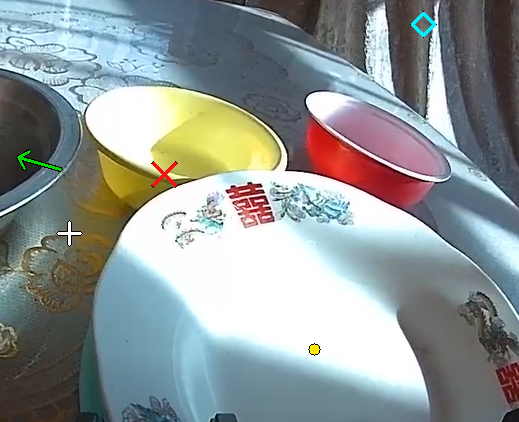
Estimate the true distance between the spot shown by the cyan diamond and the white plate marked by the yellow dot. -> 97.2 cm
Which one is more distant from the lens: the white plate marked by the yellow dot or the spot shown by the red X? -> The spot shown by the red X
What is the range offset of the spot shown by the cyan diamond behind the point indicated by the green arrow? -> 73.3 cm
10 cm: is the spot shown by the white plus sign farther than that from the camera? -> Yes
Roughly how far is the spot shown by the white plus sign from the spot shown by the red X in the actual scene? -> 5.8 cm
